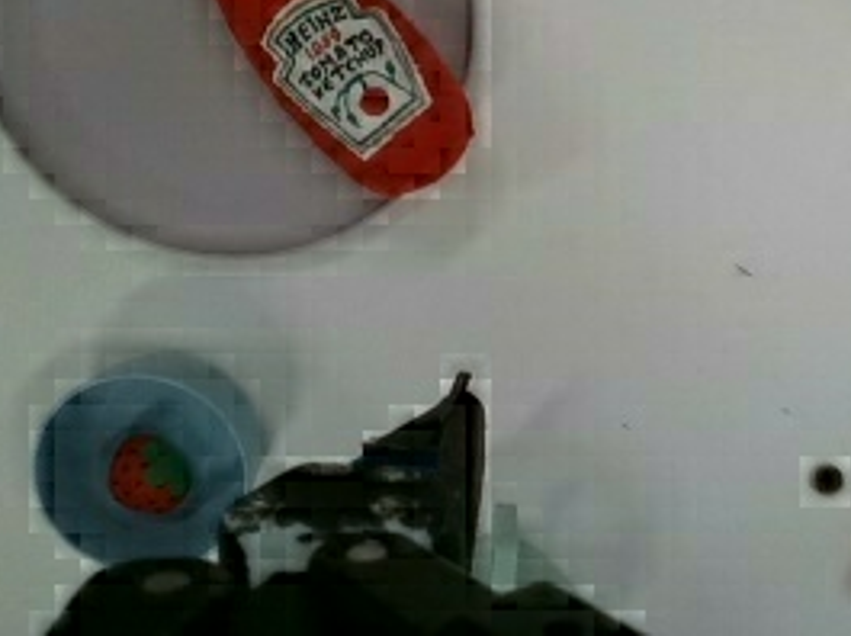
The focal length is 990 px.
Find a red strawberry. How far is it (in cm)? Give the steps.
Pixel: (152, 480)
Endpoints: (115, 463), (188, 487)
Size in pixels = sqrt((188 - 115)^2 + (487 - 463)^2) = 77 px
Physical size ≈ 4.0 cm
Distance = focal length * physical size / size in pixels = 990 * 4.0 / 77 = 51.4 cm
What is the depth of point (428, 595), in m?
0.091
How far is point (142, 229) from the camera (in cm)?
50.2
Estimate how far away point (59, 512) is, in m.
0.487
